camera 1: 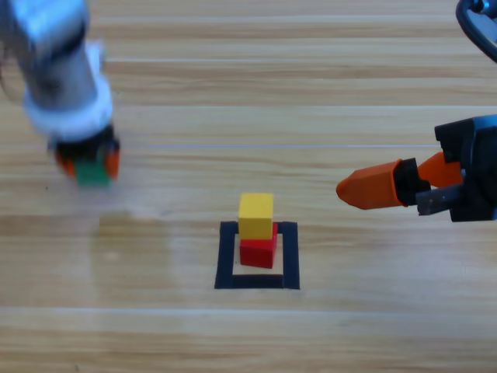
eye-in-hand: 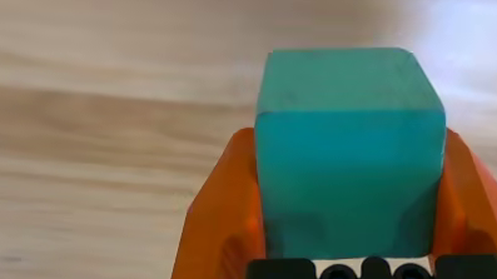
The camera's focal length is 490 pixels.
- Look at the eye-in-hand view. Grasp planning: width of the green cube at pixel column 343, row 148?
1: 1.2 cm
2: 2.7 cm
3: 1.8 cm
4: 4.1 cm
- 4
